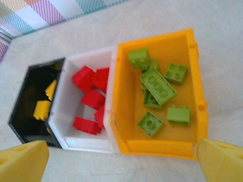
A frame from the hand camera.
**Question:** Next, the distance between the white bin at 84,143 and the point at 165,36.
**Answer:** 21.8 cm

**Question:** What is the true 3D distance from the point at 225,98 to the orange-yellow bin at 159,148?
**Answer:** 13.4 cm

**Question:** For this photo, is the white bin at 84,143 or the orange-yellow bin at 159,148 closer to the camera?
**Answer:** The orange-yellow bin

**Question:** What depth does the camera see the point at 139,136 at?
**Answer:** 25.8 cm

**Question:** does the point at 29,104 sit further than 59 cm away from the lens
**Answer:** No

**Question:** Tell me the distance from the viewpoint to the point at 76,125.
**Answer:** 28.6 cm

